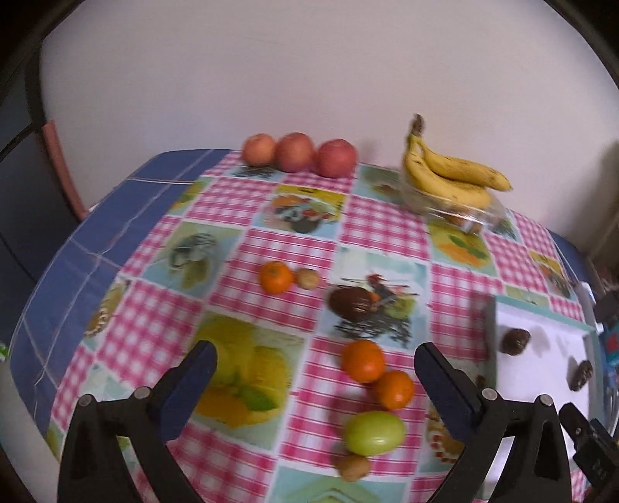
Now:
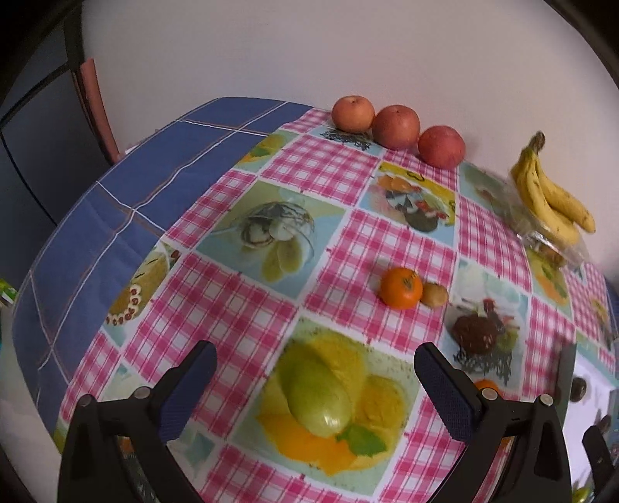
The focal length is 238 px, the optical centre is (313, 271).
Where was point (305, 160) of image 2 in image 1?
[217, 198]
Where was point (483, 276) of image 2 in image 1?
[367, 257]
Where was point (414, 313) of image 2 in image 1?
[293, 296]
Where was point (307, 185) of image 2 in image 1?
[216, 218]
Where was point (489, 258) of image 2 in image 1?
[375, 241]
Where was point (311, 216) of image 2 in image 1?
[217, 240]
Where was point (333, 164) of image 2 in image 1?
[237, 197]
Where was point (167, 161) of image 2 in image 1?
[121, 216]
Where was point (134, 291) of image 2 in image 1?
[102, 312]
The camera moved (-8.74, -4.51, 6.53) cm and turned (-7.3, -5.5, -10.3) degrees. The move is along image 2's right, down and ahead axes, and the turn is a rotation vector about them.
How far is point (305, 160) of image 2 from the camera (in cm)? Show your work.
Same point in image 1: (217, 198)
Lens distortion: too large to triangulate
Depth by eye ≈ 28.9 cm
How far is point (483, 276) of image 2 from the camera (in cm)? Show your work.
Same point in image 1: (367, 257)
Lens distortion: too large to triangulate
Depth by eye ≈ 21.2 cm
